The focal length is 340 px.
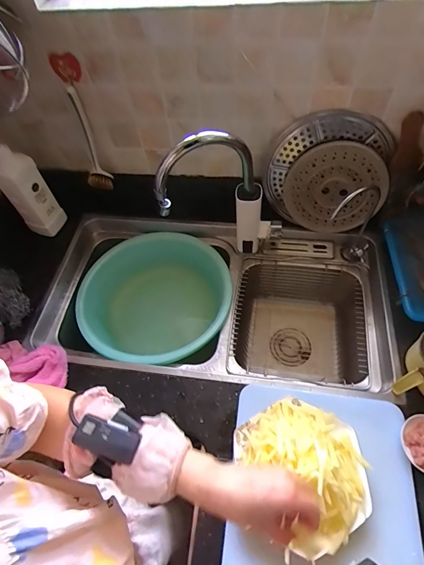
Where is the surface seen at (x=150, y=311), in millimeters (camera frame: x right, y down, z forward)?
(-189, 89, 1033)

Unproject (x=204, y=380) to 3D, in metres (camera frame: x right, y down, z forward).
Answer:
(-0.015, 0.198, 0.686)

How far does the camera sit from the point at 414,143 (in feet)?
2.306

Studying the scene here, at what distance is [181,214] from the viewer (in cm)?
90.8

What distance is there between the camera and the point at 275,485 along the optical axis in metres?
0.386

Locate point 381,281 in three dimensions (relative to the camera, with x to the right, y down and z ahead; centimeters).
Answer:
(40.2, -0.2, 80.2)

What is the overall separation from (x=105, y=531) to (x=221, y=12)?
776mm

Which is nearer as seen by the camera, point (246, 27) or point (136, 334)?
point (246, 27)

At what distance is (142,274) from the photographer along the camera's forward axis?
0.980 meters

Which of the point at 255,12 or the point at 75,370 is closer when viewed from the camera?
the point at 255,12

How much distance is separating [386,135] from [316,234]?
266 millimetres

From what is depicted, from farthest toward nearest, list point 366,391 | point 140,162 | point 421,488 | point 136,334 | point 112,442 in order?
1. point 136,334
2. point 140,162
3. point 366,391
4. point 421,488
5. point 112,442

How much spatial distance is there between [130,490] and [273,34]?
0.718 metres

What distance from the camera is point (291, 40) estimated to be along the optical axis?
0.583 meters

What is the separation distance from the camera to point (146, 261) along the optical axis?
3.151ft

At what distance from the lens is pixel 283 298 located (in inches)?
37.55

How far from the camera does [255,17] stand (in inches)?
22.64

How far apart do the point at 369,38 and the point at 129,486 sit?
29.56 inches

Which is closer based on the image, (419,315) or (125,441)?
(125,441)

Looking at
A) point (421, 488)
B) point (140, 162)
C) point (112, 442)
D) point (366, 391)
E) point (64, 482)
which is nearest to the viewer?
point (112, 442)

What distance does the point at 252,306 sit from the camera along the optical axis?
3.154 ft

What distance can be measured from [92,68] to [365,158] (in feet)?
1.932

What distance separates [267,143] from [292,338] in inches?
19.38
